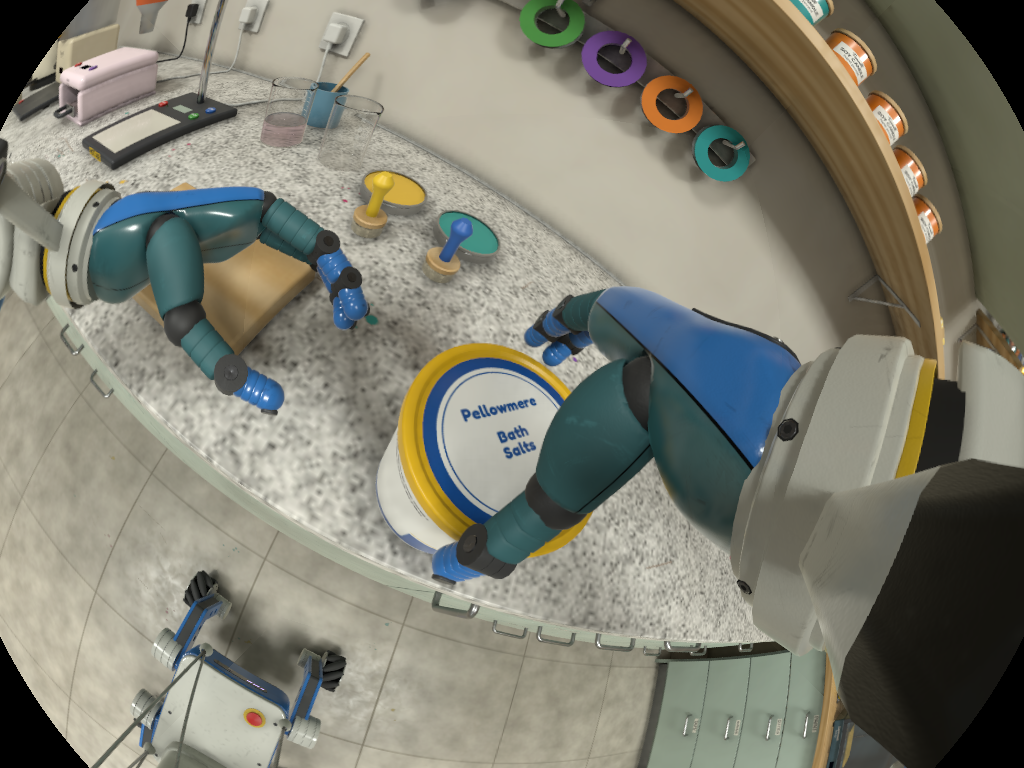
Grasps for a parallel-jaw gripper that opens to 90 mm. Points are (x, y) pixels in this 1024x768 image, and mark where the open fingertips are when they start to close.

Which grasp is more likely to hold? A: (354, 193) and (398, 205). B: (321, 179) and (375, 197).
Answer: A

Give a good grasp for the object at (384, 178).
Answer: [[357, 193], [395, 204]]

